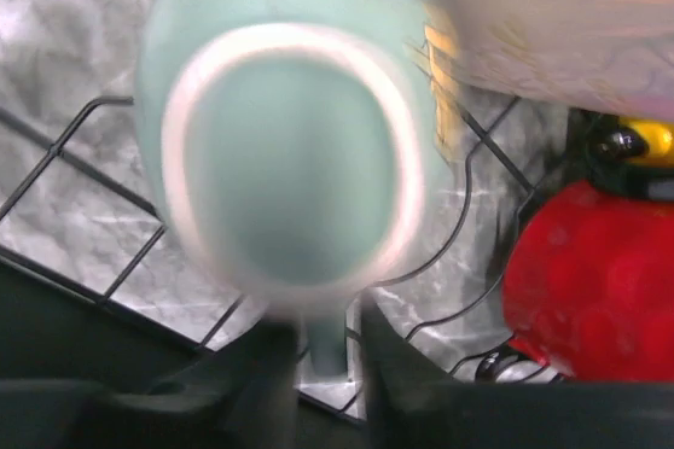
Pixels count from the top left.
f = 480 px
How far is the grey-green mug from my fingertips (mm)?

Around 78 mm to the grey-green mug.

